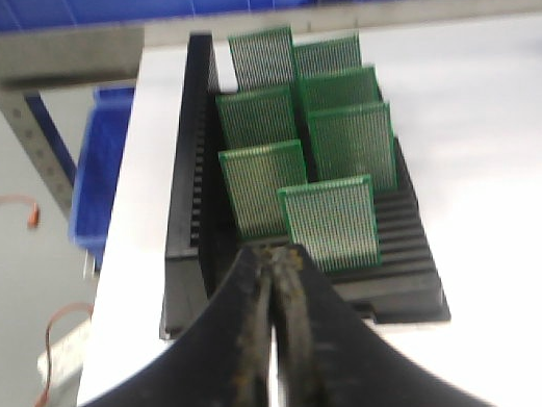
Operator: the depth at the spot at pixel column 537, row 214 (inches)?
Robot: about 16.3 inches
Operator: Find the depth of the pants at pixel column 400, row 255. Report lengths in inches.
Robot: can't see any pants
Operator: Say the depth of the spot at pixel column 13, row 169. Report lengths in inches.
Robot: about 53.7 inches
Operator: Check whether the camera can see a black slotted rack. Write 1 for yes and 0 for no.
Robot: 1
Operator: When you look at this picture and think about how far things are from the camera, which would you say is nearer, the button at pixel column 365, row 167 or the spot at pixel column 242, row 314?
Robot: not in frame
